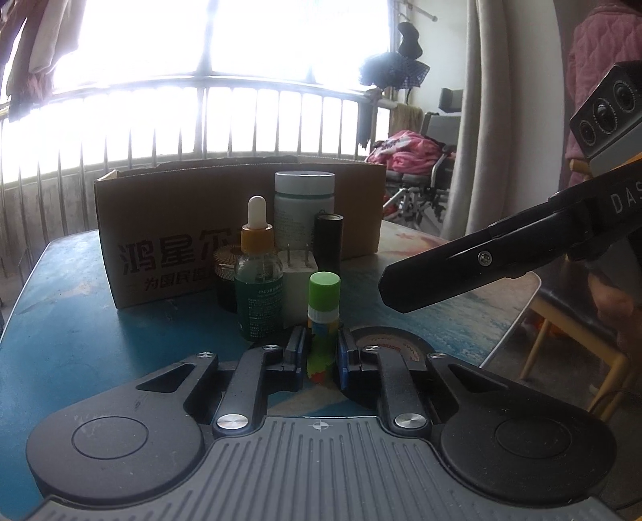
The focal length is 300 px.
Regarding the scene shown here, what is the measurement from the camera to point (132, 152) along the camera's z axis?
50.66 inches

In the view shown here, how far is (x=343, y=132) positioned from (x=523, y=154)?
1182 millimetres

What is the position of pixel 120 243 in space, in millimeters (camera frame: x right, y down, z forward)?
(-175, -16, 207)

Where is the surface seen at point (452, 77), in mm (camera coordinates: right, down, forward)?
(776, -1155, 1484)

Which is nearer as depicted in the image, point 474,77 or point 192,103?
point 474,77

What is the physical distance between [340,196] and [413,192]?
3.179 feet

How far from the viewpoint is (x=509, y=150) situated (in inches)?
36.36

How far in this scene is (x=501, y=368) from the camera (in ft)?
2.76

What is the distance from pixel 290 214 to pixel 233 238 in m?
0.06

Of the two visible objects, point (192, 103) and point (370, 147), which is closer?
point (192, 103)

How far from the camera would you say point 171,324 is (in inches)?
8.25

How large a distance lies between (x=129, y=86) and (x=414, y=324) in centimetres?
175.3

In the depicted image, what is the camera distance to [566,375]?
75.5 centimetres

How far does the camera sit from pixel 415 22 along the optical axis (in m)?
1.58

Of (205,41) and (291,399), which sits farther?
(205,41)

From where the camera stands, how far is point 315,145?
1.75m

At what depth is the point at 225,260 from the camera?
228 mm

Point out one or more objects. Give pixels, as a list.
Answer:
- tabletop (72, 321)
